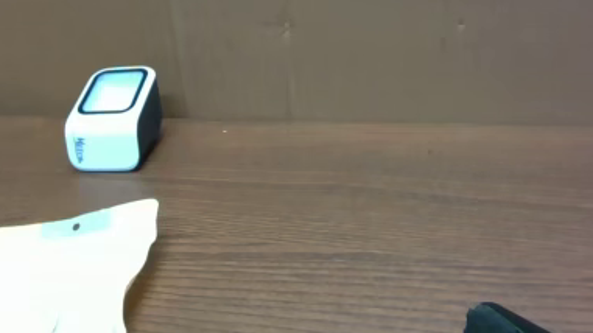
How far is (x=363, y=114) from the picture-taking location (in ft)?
2.09

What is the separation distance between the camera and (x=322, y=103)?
0.64 m

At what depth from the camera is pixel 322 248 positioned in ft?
1.38

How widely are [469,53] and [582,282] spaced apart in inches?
11.23

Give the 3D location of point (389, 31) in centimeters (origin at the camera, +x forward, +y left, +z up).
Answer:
(58.2, -10.3, 15.2)

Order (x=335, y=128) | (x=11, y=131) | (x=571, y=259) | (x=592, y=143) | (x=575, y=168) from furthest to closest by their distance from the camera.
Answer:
(x=11, y=131), (x=335, y=128), (x=592, y=143), (x=575, y=168), (x=571, y=259)

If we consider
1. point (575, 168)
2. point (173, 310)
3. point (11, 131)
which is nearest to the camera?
point (173, 310)

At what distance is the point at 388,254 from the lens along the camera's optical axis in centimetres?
41.0

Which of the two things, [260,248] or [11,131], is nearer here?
[260,248]

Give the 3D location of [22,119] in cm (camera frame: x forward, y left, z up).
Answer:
(73.9, 43.0, 7.4)

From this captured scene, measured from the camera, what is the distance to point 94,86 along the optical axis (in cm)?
58.4

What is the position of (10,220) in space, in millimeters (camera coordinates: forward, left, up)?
(480, 290, -55)

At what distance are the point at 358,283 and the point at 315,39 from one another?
325 mm

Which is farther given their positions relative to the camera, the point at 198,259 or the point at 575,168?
the point at 575,168

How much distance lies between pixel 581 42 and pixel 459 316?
35.0cm

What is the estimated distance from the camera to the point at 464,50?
57.6cm

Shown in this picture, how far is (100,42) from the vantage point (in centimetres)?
67.3

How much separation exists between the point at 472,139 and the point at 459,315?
0.883 feet

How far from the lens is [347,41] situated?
0.60m

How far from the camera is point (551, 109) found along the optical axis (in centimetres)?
58.8

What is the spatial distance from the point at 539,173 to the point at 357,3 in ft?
0.83

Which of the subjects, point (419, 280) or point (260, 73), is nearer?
point (419, 280)

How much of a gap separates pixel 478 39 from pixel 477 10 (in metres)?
0.03
